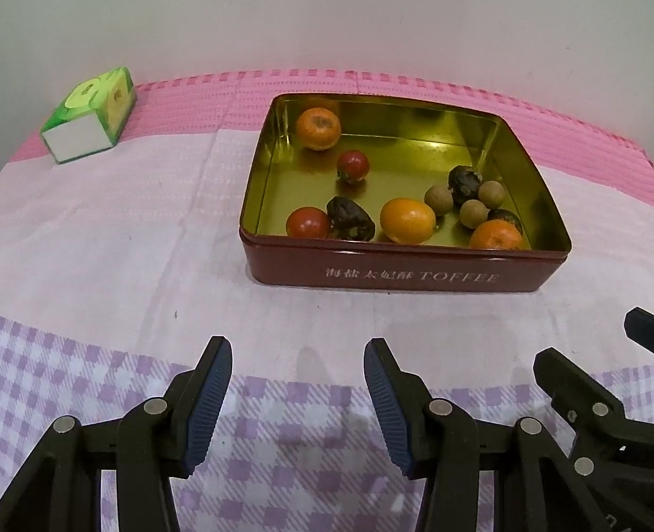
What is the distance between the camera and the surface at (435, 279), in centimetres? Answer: Approx. 20.3 cm
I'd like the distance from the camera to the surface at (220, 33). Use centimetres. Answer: Approx. 34.2 cm
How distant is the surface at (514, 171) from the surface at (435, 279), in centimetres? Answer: Approx. 15.7 cm
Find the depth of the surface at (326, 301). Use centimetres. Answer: Approx. 21.2 cm
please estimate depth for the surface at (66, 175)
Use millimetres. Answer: Approx. 283 mm
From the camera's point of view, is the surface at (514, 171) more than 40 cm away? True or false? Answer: False
